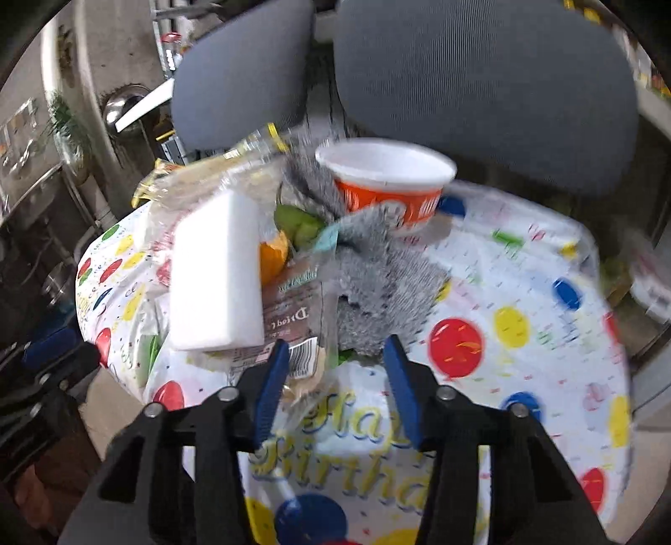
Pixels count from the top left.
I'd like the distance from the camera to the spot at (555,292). About 18.5cm from the camera.
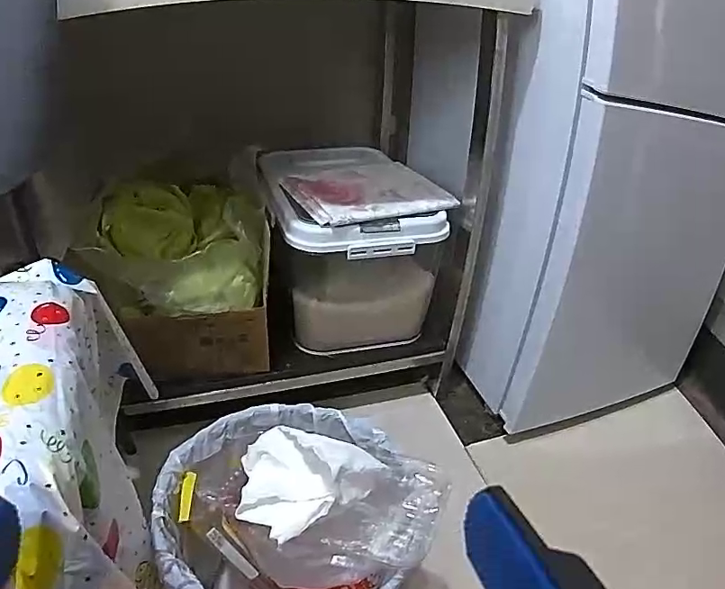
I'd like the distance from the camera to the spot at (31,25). About 39.8cm from the camera.
